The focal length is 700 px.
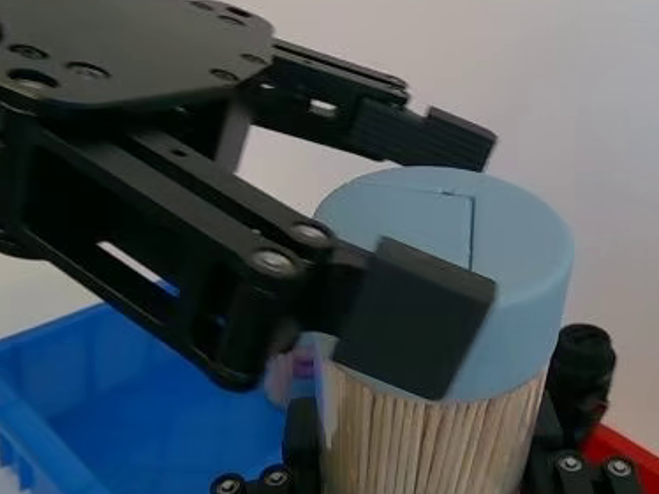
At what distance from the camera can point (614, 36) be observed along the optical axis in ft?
1.446

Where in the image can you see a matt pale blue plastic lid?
(450,240)

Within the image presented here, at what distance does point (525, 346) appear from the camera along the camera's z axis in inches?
4.39

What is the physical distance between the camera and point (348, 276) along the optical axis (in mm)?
95

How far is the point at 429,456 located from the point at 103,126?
0.248 feet

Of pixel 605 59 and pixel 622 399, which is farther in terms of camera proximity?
pixel 622 399

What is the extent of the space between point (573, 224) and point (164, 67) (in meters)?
0.439

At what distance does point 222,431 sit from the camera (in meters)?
0.480

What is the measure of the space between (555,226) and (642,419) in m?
0.457

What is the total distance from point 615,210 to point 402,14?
234mm

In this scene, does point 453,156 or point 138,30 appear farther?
point 453,156

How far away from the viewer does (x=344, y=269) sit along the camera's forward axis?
0.088 metres

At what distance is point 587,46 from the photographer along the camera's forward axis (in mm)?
455

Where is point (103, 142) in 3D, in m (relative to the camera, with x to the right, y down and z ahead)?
(-0.031, -0.014, 0.098)

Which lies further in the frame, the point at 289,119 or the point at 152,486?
the point at 152,486

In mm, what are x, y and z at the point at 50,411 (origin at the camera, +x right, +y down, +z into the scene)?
(-173, 102, 460)

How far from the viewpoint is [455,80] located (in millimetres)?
539

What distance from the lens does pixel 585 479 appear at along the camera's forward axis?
5.20 inches
